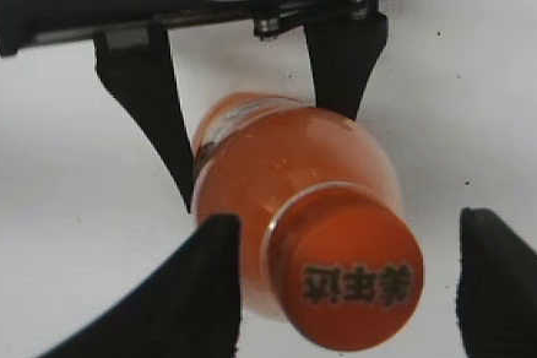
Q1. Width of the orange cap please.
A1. around 2.9cm

